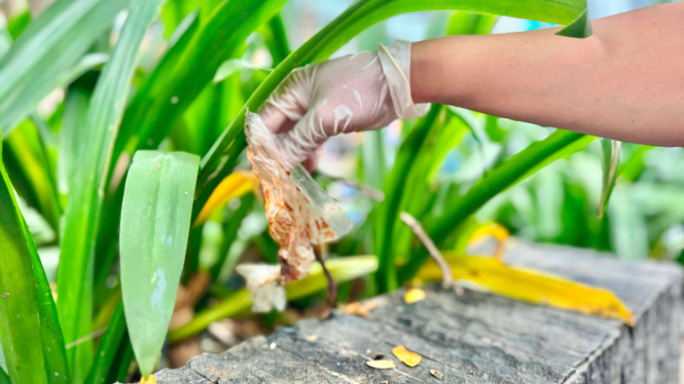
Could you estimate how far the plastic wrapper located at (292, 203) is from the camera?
0.458 meters.
